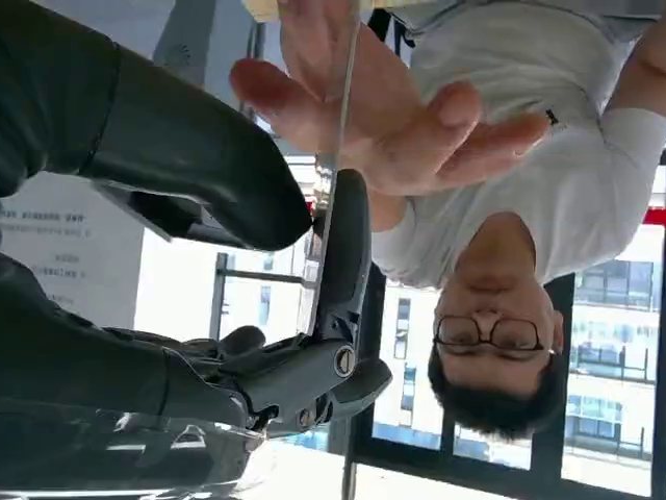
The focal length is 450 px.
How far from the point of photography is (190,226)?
1.113 m

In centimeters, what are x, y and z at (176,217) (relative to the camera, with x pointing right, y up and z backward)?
(-38.9, 8.2, -110.1)

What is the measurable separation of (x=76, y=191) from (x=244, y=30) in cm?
212.2

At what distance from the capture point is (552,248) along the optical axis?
2.177 feet

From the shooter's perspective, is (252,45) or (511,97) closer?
(511,97)

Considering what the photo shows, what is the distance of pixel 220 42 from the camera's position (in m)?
1.254

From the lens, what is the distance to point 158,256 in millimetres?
2931

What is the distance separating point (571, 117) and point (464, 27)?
214 millimetres

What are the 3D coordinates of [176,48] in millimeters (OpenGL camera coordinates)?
(-436, 560, -1229)

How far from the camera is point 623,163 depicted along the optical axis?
0.660 m

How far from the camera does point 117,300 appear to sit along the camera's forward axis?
275.9cm

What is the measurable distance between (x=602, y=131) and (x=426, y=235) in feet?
0.991

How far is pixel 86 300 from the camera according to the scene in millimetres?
2798

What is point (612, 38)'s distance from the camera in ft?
2.338

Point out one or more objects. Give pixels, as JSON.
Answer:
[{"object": "thin card", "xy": [339, 94]}]

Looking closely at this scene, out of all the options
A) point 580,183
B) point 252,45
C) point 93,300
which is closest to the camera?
point 580,183

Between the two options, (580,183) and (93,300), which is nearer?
(580,183)

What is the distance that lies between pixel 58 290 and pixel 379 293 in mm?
2195
